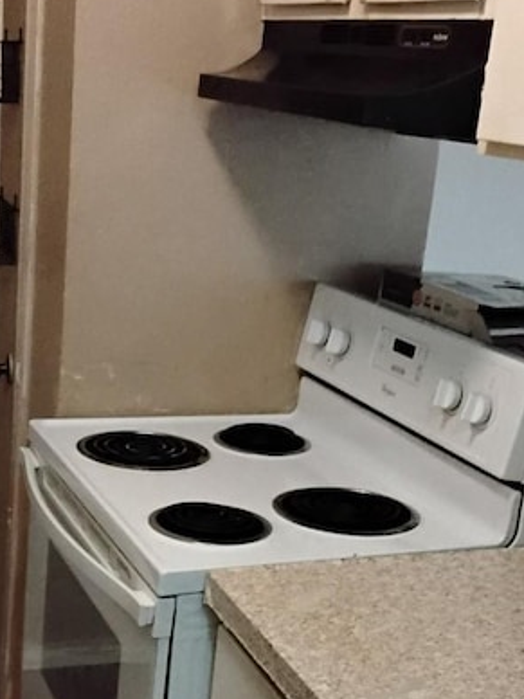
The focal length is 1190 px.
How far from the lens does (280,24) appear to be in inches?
84.1

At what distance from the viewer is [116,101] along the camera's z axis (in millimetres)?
2140

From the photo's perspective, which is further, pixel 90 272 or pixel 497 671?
pixel 90 272

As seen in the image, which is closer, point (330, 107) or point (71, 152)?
point (330, 107)

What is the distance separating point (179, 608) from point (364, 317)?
786 mm

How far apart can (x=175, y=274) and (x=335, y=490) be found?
0.56m

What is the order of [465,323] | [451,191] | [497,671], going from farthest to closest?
[451,191], [465,323], [497,671]

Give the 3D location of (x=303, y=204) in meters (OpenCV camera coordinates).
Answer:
(0.08, -0.28, 2.31)

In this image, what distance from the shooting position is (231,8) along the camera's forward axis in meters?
2.18

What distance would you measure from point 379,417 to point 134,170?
62cm

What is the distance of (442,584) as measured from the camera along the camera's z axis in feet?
5.17

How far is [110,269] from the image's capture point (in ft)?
7.19

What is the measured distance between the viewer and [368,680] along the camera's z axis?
50.8 inches

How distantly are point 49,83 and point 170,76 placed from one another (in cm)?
26

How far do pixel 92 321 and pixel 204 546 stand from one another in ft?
2.25

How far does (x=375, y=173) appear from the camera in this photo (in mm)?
2348

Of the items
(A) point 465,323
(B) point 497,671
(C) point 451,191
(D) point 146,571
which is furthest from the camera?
(C) point 451,191

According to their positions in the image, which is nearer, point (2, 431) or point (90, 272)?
point (90, 272)

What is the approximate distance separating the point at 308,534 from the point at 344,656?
402mm

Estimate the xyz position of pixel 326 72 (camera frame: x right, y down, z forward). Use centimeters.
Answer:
(10, -43, 190)

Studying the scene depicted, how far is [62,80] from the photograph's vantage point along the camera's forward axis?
219 cm

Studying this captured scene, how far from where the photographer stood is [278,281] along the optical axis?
232 cm

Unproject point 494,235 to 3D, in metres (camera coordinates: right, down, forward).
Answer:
(0.55, -0.27, 2.82)
